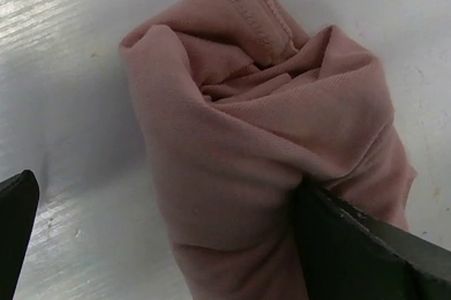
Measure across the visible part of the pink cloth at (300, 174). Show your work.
Actual size ≈ 8.1 cm
Opposite edges: (162, 216), (401, 144)
Size in pixels = √((401 - 162)² + (216 - 144)²) = 250 px
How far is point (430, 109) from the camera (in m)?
0.17
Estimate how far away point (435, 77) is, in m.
0.17
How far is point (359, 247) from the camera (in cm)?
9.3
